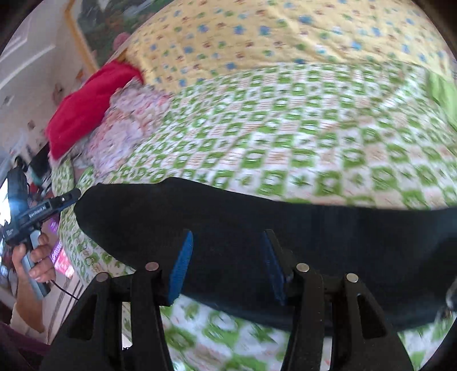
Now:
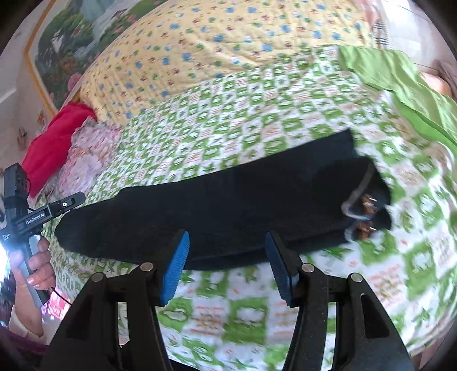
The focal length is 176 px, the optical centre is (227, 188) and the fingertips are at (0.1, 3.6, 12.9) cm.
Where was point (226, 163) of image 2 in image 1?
[325, 181]
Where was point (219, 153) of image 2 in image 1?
[313, 164]
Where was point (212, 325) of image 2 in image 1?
out of view
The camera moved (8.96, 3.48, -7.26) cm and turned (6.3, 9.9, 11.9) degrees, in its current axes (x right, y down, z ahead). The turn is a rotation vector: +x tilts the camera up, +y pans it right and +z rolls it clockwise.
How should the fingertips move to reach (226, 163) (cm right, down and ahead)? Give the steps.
Same point in image 1: (325, 181)
Lens distortion: too large to triangulate
Estimated depth ≈ 29.9 cm
Right of the camera ≈ -0.1 cm
Down from the camera ≈ -4.4 cm
Offset = (right, down, depth) - fingertips = (-0.1, -4.4, 29.9) - (0.1, 3.6, 12.9) = (-0.2, -8.0, 17.0) cm
Between the fingers? no
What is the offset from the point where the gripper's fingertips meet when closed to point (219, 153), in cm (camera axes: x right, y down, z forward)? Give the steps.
Same point in image 1: (313, 164)
Lens distortion: too large to triangulate
Estimated depth ≈ 32.4 cm
Right of the camera = (x - centre x) * depth / focal length = (219 - 227) * 32.4 / 176 = -1.5 cm
Down from the camera = (y - centre y) * depth / focal length = (153 - 188) * 32.4 / 176 = -6.4 cm
Offset = (right, down, depth) - fingertips = (-1.5, -6.4, 32.4) - (0.1, 3.6, 12.9) = (-1.6, -10.0, 19.5) cm
Between the fingers? no
